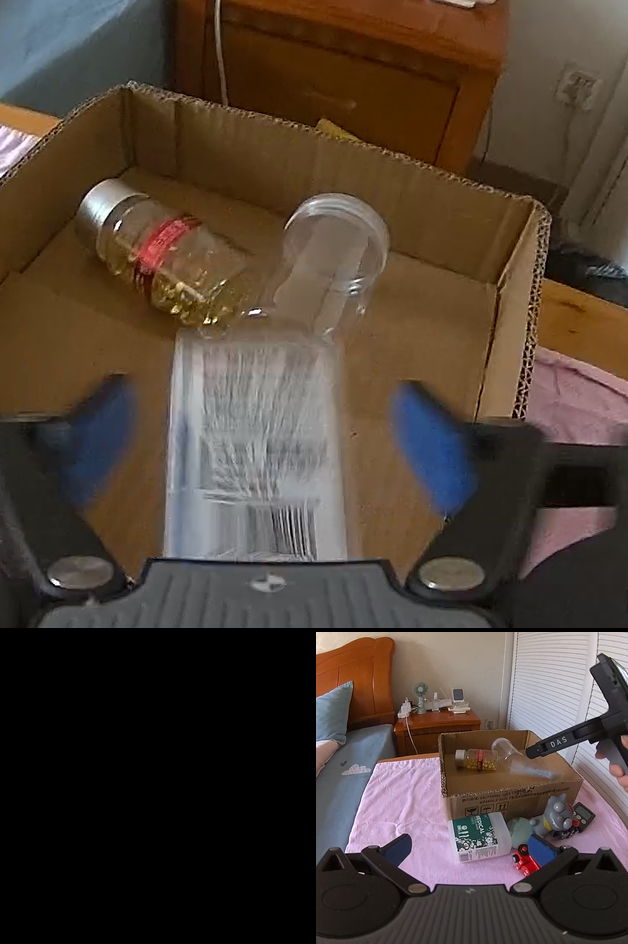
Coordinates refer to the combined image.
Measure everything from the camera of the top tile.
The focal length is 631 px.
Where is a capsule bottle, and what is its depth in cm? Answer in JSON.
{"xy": [163, 257], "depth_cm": 28.3}
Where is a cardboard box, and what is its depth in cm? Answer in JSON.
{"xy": [521, 306], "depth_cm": 26.8}
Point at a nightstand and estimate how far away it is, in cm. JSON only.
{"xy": [348, 45], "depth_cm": 82.0}
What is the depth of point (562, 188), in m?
1.273
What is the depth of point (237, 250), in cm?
28.8
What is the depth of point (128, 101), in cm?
36.0
